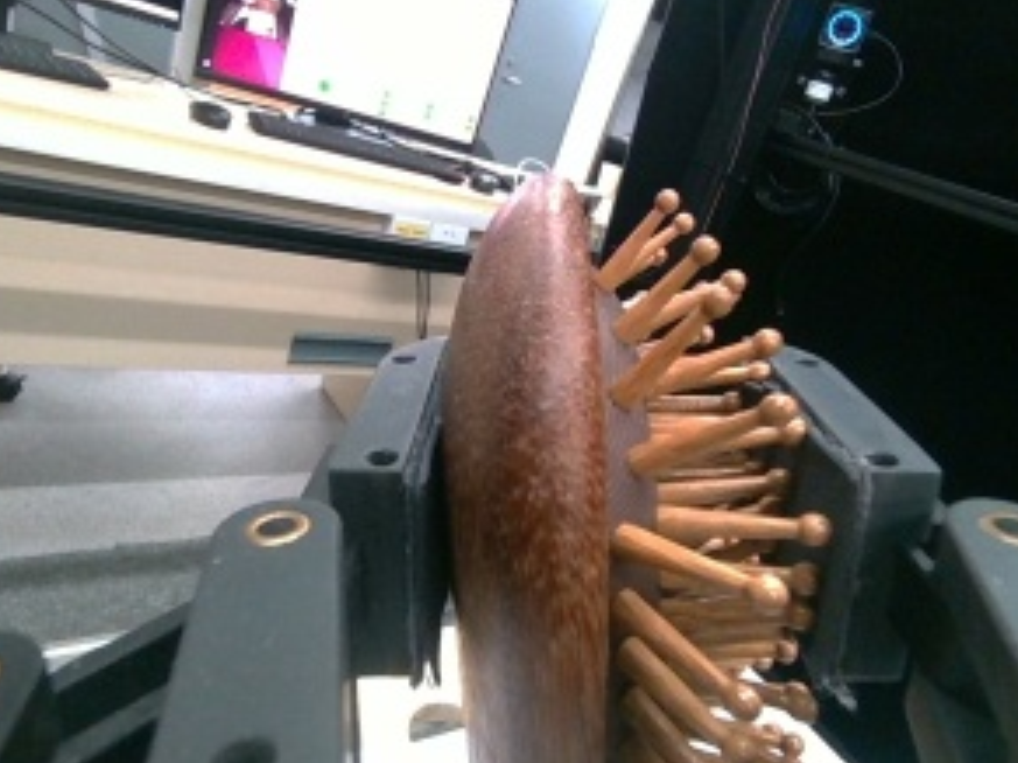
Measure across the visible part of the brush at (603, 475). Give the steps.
Physical span ≈ 4.2 cm
Endpoints: (445, 478), (788, 472)
Span in pixels = √((788 - 445)² + (478 - 472)²) = 343 px
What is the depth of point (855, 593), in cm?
8.1
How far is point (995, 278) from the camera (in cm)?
113.8
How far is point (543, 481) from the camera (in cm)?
7.5
